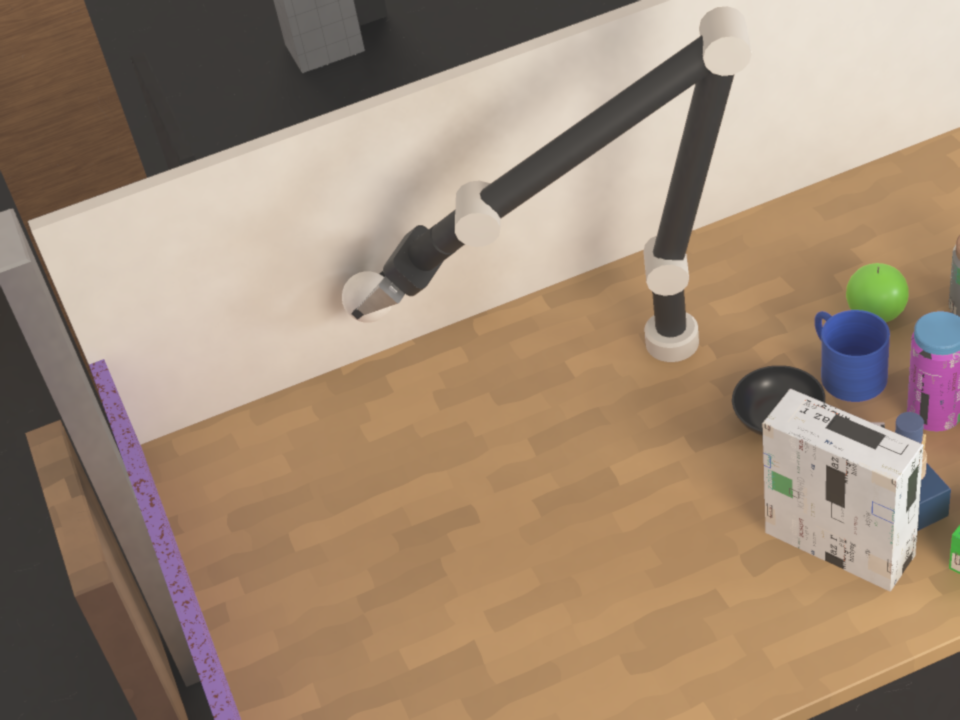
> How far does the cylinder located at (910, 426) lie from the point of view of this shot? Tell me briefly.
Estimated at 1.99 m.
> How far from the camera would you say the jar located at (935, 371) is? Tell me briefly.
2.07 m from the camera.
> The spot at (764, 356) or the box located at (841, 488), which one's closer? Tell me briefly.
the box located at (841, 488)
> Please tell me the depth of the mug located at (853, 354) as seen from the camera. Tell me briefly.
Around 2.26 m.
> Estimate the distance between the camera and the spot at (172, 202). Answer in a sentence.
I'd say 2.09 m.
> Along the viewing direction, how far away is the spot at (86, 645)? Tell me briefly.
Around 3.20 m.
